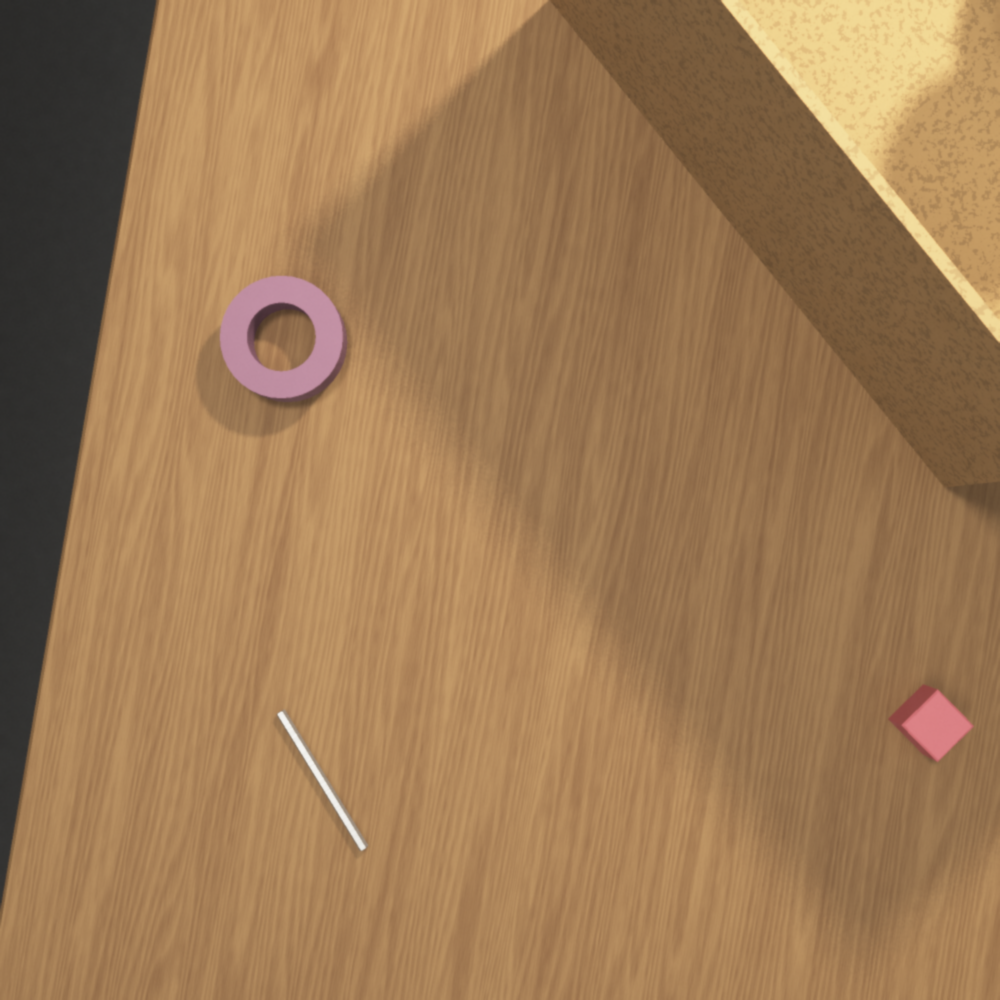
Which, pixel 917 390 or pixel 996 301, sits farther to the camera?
pixel 996 301

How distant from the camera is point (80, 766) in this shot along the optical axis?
0.640m

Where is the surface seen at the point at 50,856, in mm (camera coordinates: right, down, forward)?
(-212, 168, 639)

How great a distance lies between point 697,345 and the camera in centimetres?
64.5

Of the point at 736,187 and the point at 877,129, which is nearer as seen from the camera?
the point at 736,187

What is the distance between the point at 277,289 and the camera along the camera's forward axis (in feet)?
2.056

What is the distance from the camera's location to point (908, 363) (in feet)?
1.865

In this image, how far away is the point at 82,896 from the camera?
63.9 centimetres

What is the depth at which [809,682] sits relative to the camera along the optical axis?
641 mm

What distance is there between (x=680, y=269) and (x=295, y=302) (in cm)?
18.3

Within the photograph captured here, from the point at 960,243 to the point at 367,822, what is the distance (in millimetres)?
393

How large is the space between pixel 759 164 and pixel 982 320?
0.128 meters

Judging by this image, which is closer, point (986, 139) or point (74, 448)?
point (986, 139)

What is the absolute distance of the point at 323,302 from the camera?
2.056 ft

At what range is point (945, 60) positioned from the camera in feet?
2.118

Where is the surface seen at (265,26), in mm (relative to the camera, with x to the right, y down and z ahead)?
(-112, -227, 649)

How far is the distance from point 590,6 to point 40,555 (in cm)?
99.1
